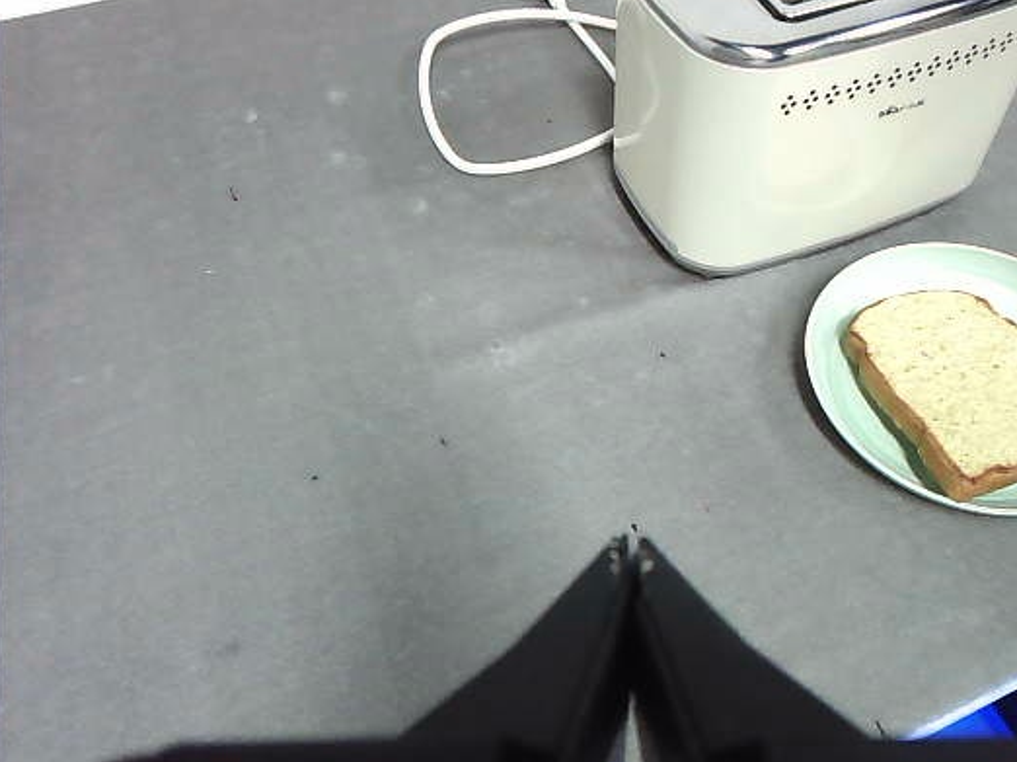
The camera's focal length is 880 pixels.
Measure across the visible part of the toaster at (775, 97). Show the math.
Actual size ≈ 24.5 cm
Endpoints: (616, 97), (1012, 97)
Size in pixels = 1012 - 616 = 396 px
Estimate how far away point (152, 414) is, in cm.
52.1
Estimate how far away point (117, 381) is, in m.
0.533
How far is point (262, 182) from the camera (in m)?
0.633
